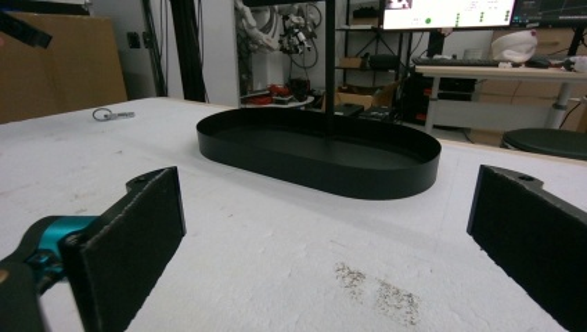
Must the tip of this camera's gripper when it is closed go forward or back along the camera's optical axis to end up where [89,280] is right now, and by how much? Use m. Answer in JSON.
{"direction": "back", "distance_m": 0.061}

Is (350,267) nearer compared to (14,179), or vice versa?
(350,267)

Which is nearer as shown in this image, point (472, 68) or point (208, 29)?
point (472, 68)

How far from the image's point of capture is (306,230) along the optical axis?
0.227 metres

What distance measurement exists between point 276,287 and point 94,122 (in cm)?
50.0

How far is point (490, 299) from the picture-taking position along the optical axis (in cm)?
16.6

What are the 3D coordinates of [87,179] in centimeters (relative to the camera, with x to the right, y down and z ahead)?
(-21.3, 1.4, 31.0)

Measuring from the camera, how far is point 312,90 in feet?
11.980

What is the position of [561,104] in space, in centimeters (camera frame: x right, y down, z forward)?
(130.7, -29.7, 145.7)

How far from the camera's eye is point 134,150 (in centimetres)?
38.8

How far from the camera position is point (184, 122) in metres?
0.507

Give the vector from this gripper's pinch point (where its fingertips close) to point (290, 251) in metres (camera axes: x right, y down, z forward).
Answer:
(-0.011, 0.052, 0.093)

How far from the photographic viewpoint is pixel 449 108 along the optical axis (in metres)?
1.726

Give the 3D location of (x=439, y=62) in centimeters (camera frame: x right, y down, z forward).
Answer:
(69.4, -48.7, 142.1)

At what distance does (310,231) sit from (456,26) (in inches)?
65.61

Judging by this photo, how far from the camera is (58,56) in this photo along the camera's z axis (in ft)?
5.534

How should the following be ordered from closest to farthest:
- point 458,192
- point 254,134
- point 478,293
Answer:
point 478,293, point 458,192, point 254,134

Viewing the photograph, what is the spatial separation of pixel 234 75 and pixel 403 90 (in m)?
1.569

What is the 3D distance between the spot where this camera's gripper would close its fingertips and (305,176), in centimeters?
17.3

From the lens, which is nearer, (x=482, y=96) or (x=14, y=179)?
(x=14, y=179)

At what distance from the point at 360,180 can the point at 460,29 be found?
1.608m

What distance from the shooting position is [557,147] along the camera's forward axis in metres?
0.929

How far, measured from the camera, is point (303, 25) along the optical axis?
3.292 m

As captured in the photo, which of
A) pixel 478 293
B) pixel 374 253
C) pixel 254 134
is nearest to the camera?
pixel 478 293

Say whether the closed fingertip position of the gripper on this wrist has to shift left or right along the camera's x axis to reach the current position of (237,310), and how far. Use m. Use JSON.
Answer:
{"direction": "left", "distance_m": 0.039}

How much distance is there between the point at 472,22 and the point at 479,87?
2.591ft

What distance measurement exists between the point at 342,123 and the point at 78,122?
45.5 centimetres
